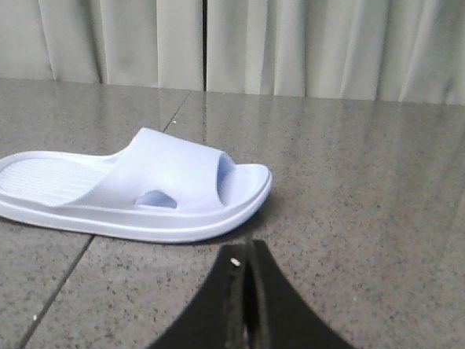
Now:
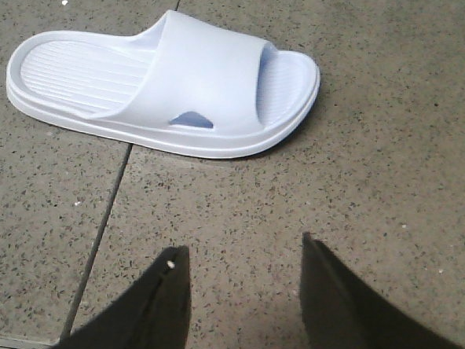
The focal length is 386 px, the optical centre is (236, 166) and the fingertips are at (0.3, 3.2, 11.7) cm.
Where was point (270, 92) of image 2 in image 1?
[230, 190]
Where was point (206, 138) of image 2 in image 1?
[170, 218]
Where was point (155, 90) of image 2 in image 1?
[123, 172]
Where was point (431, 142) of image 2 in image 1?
[381, 230]
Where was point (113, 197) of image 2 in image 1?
[67, 276]
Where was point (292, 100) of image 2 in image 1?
[249, 191]
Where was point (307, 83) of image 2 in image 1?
[261, 180]
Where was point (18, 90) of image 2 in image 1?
out of view
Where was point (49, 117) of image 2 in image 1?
[15, 211]
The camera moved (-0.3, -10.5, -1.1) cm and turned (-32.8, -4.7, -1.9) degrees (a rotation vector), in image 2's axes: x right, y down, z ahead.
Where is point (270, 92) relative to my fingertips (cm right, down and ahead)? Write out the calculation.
In image 1: (230, 190)
Lens distortion: small
Without the rotation = (230, 190) rotated by (32.8, 4.7, 1.9) degrees = (267, -50)
Shift in y = -50 - 92 = -142 px
Pixels from centre = -50 - 166 = -216 px
Depth = (focal length * move down - pixels from centre * move ahead) / shift = (386 * (-10.5) - (-216) * (-1.1)) / (-142) = (-4053 - 237.6) / (-142) = -4290.6 / (-142) = 30.2 cm
Right of the camera = (x - centre x) * depth / focal length = (270 - 236) * 30.2 / 386 = 2.7 cm
Down from the camera = (y - centre y) * depth / focal length = (92 - 166) * 30.2 / 386 = -5.8 cm
Offset = (right, down, depth) - fingertips = (2.7, -5.8, 30.2) - (0.3, 3.2, 11.7) = (2.4, -9.0, 18.5) cm
Would closing now pinch that exact spot? no
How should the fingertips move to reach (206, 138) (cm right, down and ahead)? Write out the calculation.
In image 1: (170, 218)
Lens distortion: small
Without the rotation = (170, 218) rotated by (32.8, 4.7, 1.9) degrees = (201, -16)
Shift in y = -16 - 138 = -154 px
Pixels from centre = -16 - 166 = -182 px
Depth = (focal length * move down - pixels from centre * move ahead) / shift = (386 * (-10.5) - (-182) * (-1.1)) / (-154) = (-4053 - 200.2) / (-154) = -4253.2 / (-154) = 27.6 cm
Right of the camera = (x - centre x) * depth / focal length = (206 - 236) * 27.6 / 386 = -2.1 cm
Down from the camera = (y - centre y) * depth / focal length = (138 - 166) * 27.6 / 386 = -2.0 cm
Offset = (right, down, depth) - fingertips = (-2.1, -2.0, 27.6) - (0.3, 3.2, 11.7) = (-2.4, -5.2, 15.9) cm
Would closing now pinch that exact spot? no
